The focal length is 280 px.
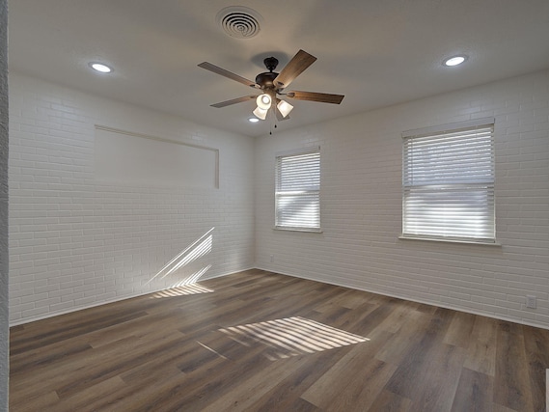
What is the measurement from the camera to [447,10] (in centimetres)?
201

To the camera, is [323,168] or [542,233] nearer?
[542,233]

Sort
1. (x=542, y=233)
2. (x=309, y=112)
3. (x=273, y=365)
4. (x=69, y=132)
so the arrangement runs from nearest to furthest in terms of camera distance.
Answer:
(x=273, y=365)
(x=542, y=233)
(x=69, y=132)
(x=309, y=112)

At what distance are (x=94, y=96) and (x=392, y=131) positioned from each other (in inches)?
154

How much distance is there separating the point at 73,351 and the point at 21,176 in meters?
1.95

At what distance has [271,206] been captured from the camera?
5413 millimetres

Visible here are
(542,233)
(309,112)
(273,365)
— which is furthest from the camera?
(309,112)

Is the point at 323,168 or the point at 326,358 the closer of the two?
the point at 326,358

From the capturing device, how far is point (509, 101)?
3.00 meters

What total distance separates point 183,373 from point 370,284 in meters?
2.81

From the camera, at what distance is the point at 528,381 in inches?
78.5

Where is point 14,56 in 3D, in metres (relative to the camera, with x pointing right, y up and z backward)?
(-2.43, 1.41, -2.77)

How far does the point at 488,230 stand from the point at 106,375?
13.1 feet

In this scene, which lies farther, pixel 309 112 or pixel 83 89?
pixel 309 112

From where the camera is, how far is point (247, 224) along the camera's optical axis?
220 inches

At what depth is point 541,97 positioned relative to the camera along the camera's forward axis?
111 inches

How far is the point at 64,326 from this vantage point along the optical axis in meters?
3.08

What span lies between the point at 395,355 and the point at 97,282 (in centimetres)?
354

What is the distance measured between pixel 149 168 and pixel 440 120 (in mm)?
4013

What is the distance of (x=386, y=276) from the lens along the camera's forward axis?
3.92 metres

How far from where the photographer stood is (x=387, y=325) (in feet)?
9.78

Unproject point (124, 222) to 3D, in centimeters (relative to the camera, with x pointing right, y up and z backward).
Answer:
(-203, -22, -395)

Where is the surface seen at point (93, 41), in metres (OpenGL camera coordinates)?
(-1.56, 1.41, -2.51)
